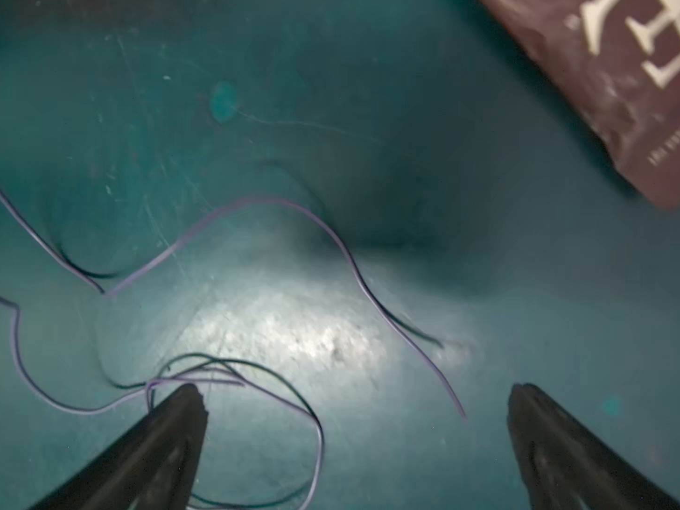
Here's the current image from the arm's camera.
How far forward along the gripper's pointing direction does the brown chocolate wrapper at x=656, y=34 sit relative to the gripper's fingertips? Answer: Approx. 0.059 m.
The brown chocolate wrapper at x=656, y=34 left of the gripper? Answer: Nope.
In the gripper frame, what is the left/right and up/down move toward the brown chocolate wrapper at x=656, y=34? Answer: 0.101 m right / 0.094 m up.
